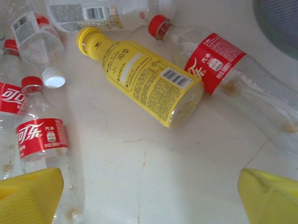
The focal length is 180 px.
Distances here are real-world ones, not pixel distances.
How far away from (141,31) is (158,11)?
0.06 m

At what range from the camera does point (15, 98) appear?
0.30 metres

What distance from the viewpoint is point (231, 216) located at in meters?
0.22

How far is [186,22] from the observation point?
0.930 ft

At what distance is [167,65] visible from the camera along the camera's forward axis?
206 mm

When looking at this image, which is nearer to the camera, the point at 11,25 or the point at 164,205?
the point at 164,205

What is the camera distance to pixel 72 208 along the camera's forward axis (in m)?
0.27

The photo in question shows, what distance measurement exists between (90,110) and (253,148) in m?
0.24

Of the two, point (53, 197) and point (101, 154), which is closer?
point (53, 197)

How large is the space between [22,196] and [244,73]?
0.20 metres

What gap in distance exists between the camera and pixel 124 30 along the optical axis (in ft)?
0.94

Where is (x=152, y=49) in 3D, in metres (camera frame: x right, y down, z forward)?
(0.008, -0.099, 0.289)

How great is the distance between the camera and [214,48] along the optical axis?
0.659ft

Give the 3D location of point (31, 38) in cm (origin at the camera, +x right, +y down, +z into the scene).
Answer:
(-18.0, -11.3, 28.0)

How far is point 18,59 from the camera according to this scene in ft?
1.09

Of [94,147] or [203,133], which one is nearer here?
[203,133]

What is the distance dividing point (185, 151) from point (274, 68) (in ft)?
0.53
